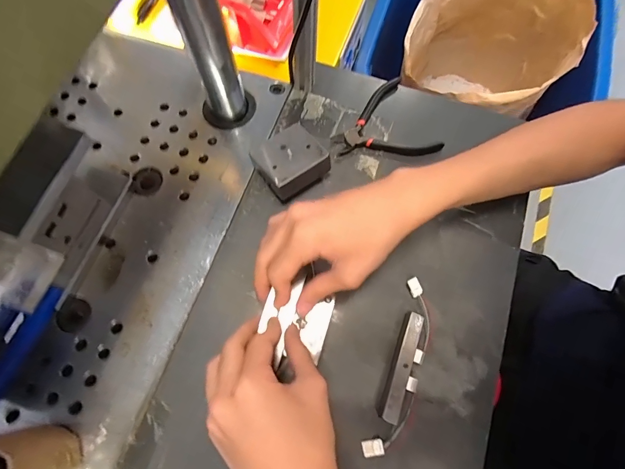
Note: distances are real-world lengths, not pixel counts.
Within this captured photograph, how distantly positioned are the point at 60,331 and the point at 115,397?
0.09 metres

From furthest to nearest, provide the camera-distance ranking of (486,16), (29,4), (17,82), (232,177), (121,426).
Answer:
(486,16) → (17,82) → (29,4) → (232,177) → (121,426)

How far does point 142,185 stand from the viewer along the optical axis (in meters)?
0.40

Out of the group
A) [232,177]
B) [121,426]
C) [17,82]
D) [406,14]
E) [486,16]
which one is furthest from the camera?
[406,14]

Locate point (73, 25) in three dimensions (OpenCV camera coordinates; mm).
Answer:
(-327, -285, 497)

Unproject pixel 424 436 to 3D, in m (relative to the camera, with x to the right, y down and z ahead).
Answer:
(0.100, 0.180, 0.323)

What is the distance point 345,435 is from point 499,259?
233 millimetres

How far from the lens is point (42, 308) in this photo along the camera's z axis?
1.127ft

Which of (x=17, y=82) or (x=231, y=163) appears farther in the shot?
(x=17, y=82)

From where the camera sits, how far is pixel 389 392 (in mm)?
324

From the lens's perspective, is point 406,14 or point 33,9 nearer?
point 33,9

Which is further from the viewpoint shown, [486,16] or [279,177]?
[486,16]

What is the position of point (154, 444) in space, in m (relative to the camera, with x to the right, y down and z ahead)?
(-0.138, 0.184, 0.318)

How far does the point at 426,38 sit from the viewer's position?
2.632ft

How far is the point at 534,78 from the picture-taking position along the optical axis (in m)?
0.88

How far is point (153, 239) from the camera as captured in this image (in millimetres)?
381

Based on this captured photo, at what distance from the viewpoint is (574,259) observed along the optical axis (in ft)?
1.98

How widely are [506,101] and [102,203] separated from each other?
25.59 inches

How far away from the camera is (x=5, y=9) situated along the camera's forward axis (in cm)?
46.4

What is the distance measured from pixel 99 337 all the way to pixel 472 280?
374 mm

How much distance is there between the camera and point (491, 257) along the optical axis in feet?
1.25

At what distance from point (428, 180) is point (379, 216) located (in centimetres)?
5.9

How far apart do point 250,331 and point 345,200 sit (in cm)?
13.1
